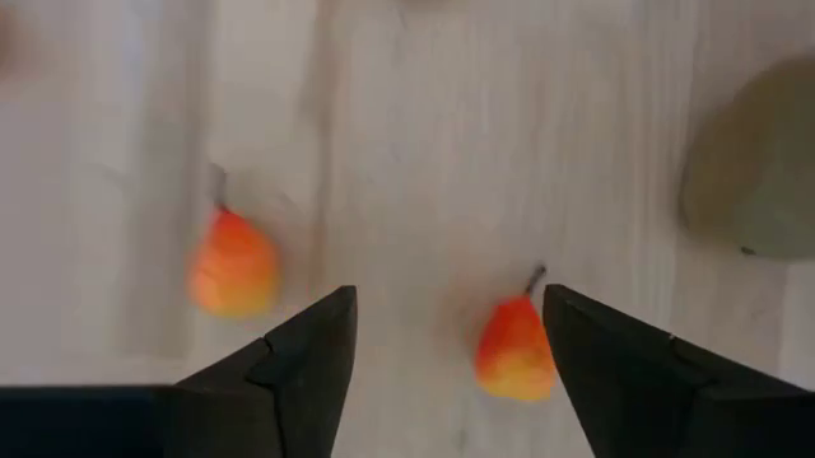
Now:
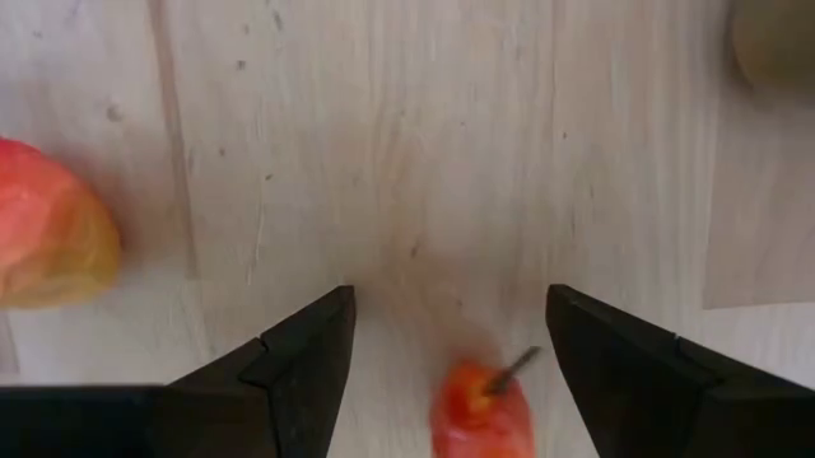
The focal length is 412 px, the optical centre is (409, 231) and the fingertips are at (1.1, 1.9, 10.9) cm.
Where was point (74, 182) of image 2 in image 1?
[266, 248]
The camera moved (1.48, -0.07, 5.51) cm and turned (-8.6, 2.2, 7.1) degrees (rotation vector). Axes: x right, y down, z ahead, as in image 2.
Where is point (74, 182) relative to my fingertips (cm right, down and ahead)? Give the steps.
Match in image 1: (266, 248)
Lens distortion: small
With the camera's turn undone = (266, 248) rotated by (8.6, -2.2, -7.1) degrees = (247, 205)
Parallax in x = 247 - 74 = 173 px
Pixels from centre = 247 - 409 = -162 px
Depth = (focal length * move right - pixels from centre * move ahead) / parallax = (412 * 1.48 - (-162) * 5.51) / 173 = (609.76 - (-892.62)) / 173 = 1502.38 / 173 = 8.7 cm
Right of the camera ~ -7.2 cm
Down from the camera ~ -1.0 cm
Offset = (right, down, depth) - fingertips = (-7.2, -1.0, 8.7) - (1.1, 1.9, 10.9) = (-8.3, -2.9, -2.2) cm
Between the fingers? no
